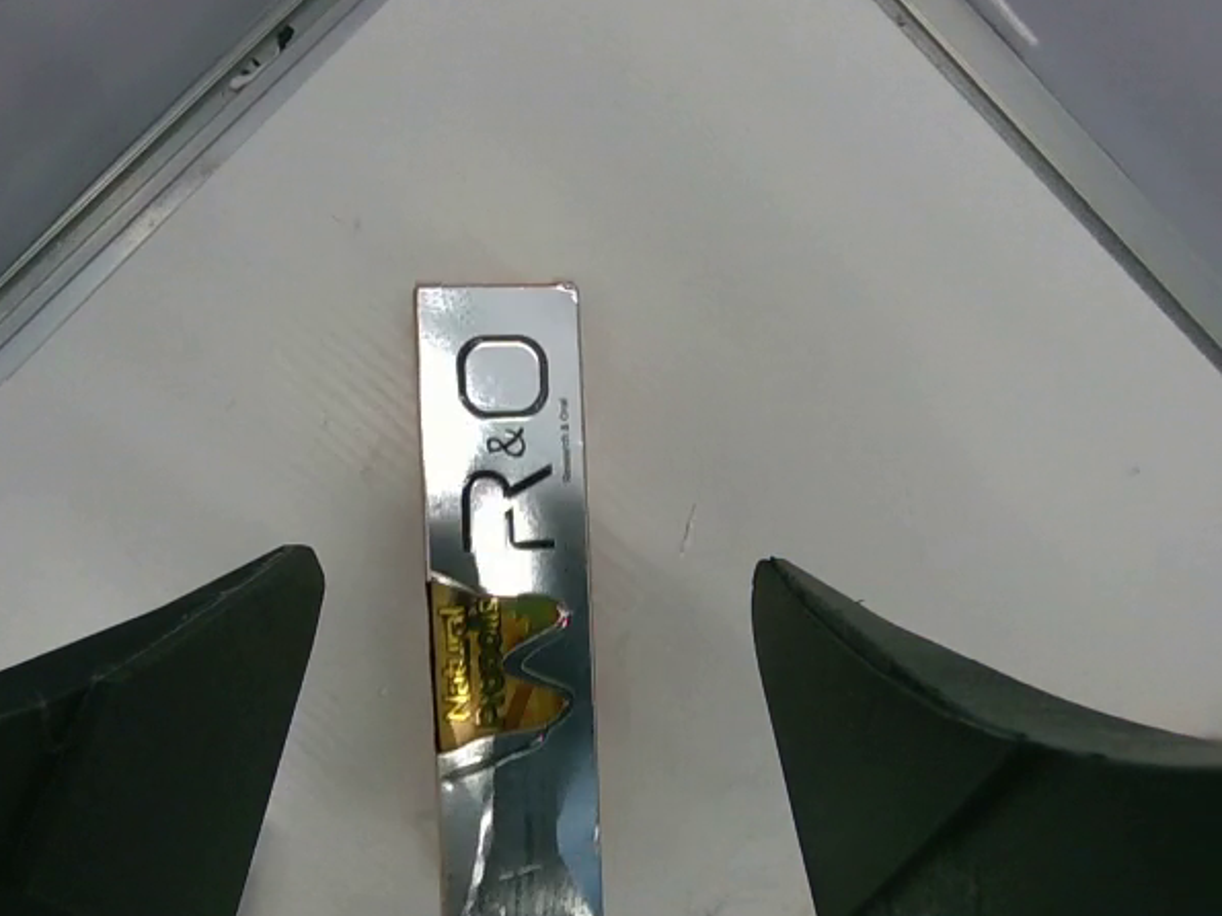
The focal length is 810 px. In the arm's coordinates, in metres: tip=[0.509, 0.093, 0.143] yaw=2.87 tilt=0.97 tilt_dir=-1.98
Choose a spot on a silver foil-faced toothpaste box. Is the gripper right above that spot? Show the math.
Silver foil-faced toothpaste box: at (498, 346)
Going straight down, the gripper lands at: (494, 561)
Gap right in the image ≈ 0.000 m
Gap up in the image ≈ 0.060 m
Image right, in the arm's axes = (cos(yaw), sin(yaw)) = (cos(2.87), sin(2.87)) = (-0.963, 0.268)
Image up, in the arm's axes = (-sin(yaw), cos(yaw)) = (-0.268, -0.963)
Move = gap right × image right + gap up × image up = 0.000 × (-0.963, 0.268) + 0.060 × (-0.268, -0.963) = (-0.016, -0.058) m
Target = tip + move = (0.509, 0.093) + (-0.016, -0.058) = (0.493, 0.035) m
Length of the move = √((-0.016)² + (-0.058)²) = 0.060 m
Lined up (within 0.02 m)? 0.060 ≥ 0.02, so no
